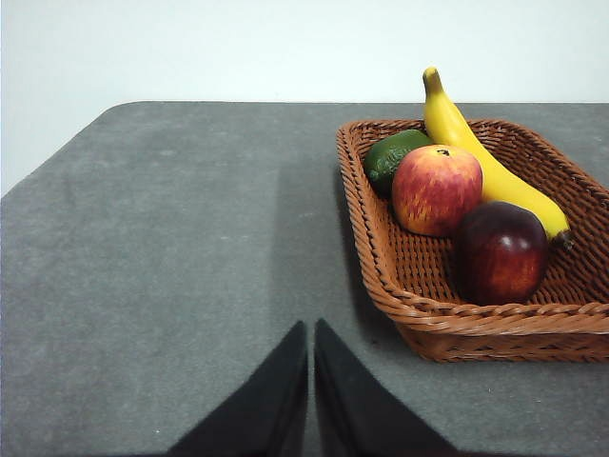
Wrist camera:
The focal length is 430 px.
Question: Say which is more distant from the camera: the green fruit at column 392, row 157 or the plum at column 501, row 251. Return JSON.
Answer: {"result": "green fruit"}

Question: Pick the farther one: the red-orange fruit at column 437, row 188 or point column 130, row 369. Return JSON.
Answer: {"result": "red-orange fruit at column 437, row 188"}

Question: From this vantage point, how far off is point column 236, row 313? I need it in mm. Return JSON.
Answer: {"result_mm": 293}

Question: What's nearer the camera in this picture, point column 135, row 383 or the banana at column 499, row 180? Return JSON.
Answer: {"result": "point column 135, row 383"}

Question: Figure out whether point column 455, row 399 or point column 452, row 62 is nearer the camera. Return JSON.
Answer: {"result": "point column 455, row 399"}

